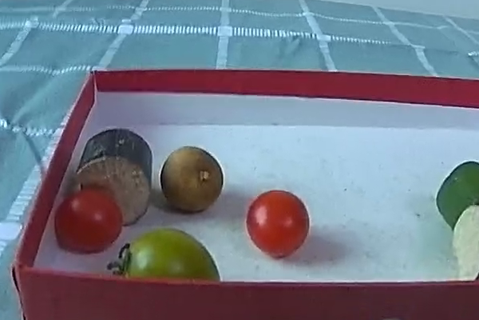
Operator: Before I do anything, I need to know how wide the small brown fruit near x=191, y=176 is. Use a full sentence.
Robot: The width of the small brown fruit near x=191, y=176 is 3 centimetres.
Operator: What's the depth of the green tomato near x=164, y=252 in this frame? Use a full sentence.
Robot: The distance between the camera and the green tomato near x=164, y=252 comes out to 20 centimetres.
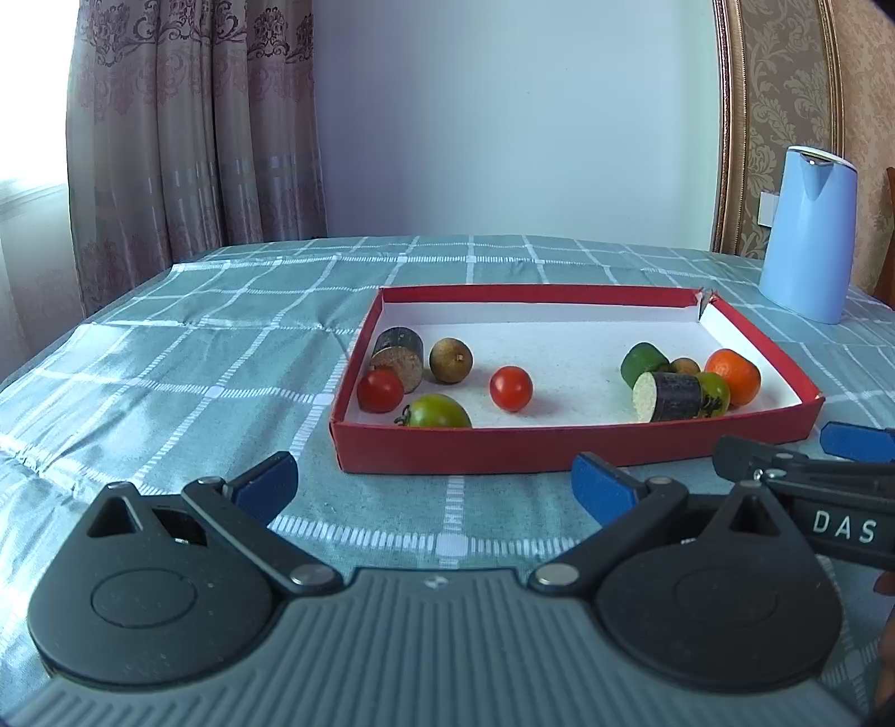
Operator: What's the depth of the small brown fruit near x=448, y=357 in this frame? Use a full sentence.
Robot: The distance between the camera and the small brown fruit near x=448, y=357 comes out to 27 centimetres.
